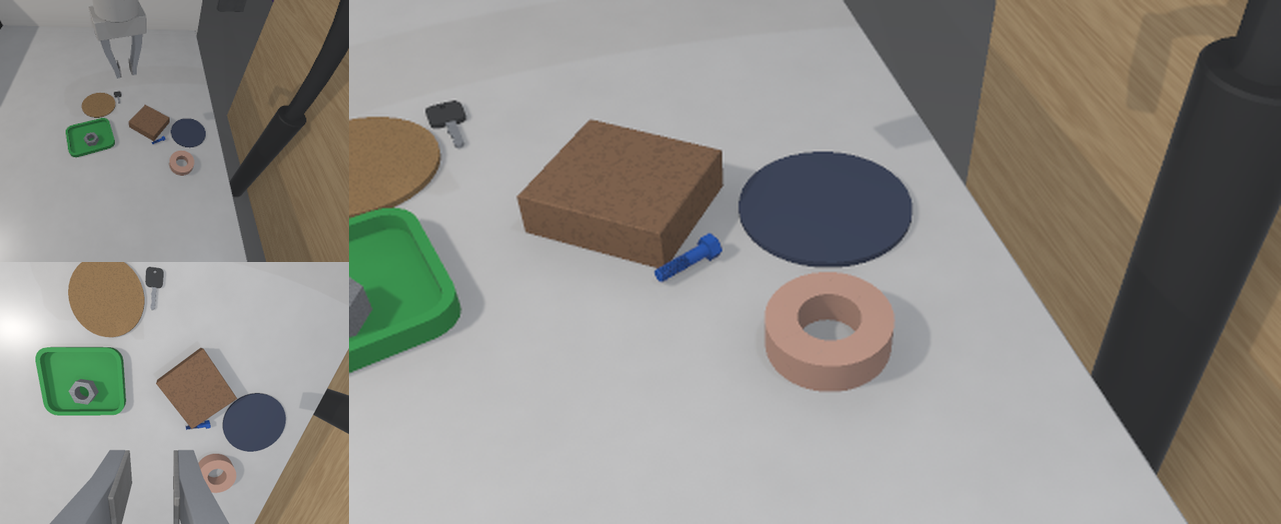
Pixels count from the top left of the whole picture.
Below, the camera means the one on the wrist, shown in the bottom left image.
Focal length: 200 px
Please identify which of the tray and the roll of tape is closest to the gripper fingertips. The tray
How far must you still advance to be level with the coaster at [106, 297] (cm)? Approx. 20.3 cm
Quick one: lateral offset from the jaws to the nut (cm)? Left by 12.9 cm
